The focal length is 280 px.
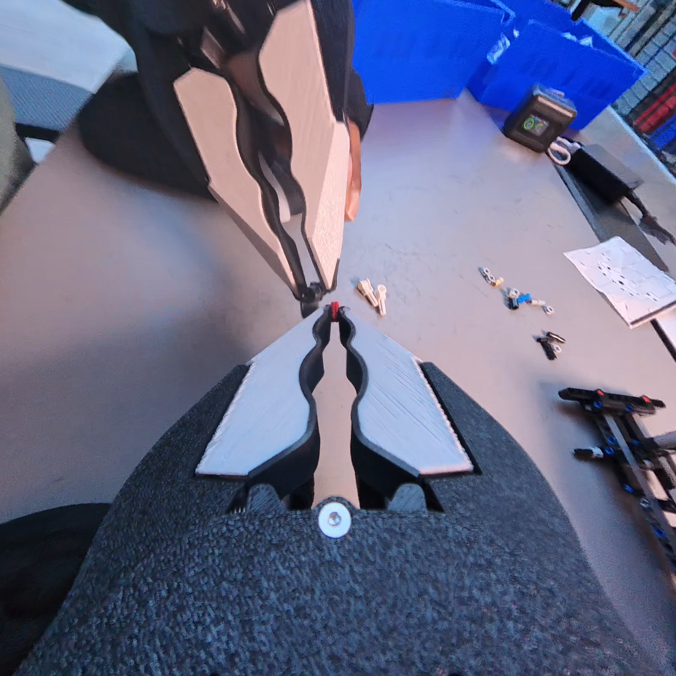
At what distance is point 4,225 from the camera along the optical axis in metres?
0.171

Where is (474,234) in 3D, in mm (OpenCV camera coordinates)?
(146, -111, 304)

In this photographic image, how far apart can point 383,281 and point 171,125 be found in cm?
16.5

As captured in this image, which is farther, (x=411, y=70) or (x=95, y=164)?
(x=411, y=70)

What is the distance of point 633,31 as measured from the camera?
11.756 feet

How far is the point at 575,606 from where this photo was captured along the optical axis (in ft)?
0.148

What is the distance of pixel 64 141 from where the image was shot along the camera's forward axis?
0.695ft

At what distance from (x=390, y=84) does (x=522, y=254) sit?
0.273 metres

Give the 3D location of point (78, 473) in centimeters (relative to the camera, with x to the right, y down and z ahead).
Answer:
(-11.9, 6.2, 13.0)

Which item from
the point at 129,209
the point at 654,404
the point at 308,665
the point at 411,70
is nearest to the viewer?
the point at 308,665

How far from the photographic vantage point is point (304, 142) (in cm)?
11.4

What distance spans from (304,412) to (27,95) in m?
0.469

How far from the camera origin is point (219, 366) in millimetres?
169

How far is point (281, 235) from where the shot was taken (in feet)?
0.412

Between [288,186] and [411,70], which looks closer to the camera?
[288,186]

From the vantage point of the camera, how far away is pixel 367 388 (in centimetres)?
8.6

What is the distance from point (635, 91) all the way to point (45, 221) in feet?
19.375

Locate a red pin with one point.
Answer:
[333, 309]
